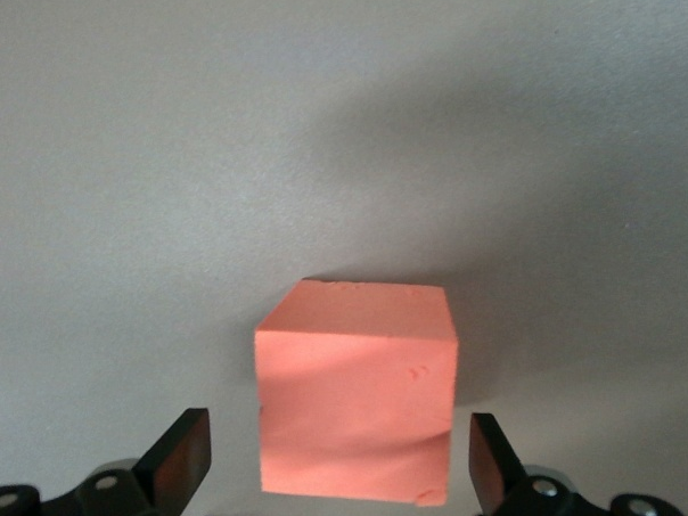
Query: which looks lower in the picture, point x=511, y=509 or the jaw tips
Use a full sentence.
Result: Point x=511, y=509 is lower in the picture.
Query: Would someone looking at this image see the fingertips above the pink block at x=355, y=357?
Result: No.
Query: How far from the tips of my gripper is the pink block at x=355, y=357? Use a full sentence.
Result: From the end effector fingertips to the pink block at x=355, y=357 it is 0.047m.
